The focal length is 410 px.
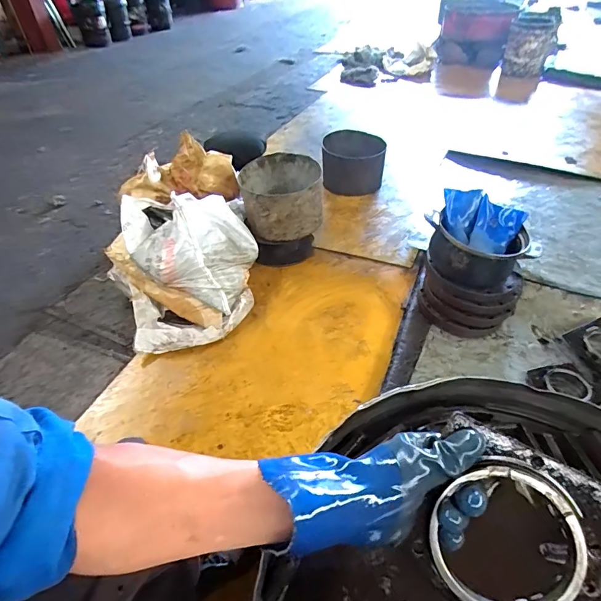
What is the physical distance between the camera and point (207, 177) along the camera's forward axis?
1.397 m

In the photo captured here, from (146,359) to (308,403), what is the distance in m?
0.477

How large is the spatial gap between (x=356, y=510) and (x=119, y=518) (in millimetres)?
185

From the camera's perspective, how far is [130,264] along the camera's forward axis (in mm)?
1174

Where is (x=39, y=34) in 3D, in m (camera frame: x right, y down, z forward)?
(-1.342, -1.370, 2.090)

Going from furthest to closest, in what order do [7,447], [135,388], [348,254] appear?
[348,254] > [135,388] > [7,447]

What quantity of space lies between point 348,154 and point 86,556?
161.8 cm

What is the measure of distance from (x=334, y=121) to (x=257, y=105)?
476 millimetres

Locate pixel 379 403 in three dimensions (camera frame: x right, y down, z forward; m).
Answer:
(0.112, 0.146, 0.577)

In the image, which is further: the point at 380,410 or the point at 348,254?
the point at 348,254

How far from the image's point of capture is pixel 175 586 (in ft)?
1.478

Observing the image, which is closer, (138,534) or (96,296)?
(138,534)

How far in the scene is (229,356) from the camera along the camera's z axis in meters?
1.160

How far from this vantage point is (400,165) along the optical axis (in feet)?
6.533

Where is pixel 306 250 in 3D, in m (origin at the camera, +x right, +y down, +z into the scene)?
(0.024, -0.184, 1.490)

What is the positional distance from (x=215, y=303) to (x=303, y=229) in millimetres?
397

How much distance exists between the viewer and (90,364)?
3.710 feet

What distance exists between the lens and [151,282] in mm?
1187

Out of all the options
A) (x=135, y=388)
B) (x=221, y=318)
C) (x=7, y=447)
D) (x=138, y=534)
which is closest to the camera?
(x=7, y=447)

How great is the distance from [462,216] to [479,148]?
3.569ft

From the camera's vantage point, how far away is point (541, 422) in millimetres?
590

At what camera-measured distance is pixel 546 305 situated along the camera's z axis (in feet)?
3.984

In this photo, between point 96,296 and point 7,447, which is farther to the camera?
point 96,296
